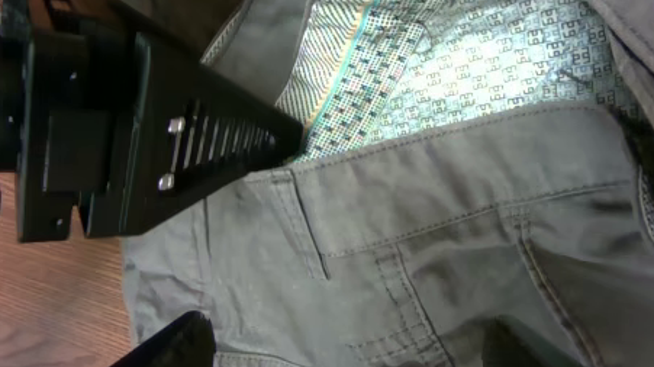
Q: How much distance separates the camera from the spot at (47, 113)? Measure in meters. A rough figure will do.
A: 0.13 m
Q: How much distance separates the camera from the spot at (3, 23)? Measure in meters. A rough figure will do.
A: 0.14 m
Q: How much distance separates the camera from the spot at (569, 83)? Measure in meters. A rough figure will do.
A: 0.17 m
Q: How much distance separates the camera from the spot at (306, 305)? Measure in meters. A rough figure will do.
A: 0.26 m
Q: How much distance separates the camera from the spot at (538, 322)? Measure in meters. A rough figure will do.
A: 0.19 m
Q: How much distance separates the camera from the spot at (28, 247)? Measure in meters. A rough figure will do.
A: 0.36 m
